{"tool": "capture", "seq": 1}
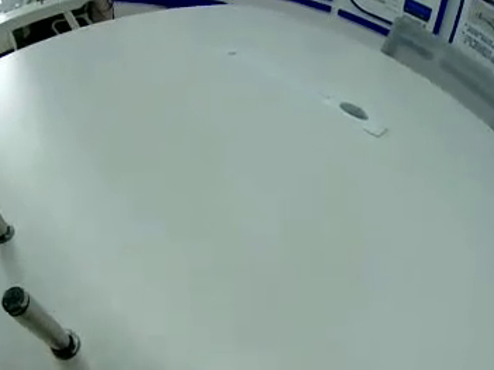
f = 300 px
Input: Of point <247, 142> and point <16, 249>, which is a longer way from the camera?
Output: Point <247, 142>
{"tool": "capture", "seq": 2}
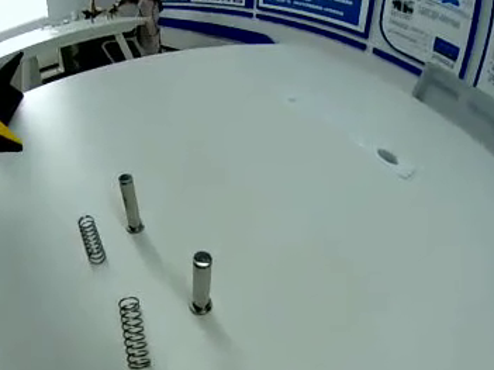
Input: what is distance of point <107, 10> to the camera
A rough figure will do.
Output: Approx. 234 cm
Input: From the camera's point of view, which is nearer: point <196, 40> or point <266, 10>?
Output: Point <266, 10>
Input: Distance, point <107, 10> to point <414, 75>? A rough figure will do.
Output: Approx. 267 cm
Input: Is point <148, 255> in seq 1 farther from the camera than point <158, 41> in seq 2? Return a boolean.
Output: False
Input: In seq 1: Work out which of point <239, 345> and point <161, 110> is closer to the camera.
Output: Point <239, 345>
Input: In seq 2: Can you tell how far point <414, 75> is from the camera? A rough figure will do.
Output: Approx. 180 cm
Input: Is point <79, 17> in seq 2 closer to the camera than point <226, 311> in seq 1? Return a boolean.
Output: False
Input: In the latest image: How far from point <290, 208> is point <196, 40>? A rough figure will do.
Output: Approx. 375 cm
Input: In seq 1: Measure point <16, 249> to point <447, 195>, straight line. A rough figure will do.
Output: Approx. 40 cm
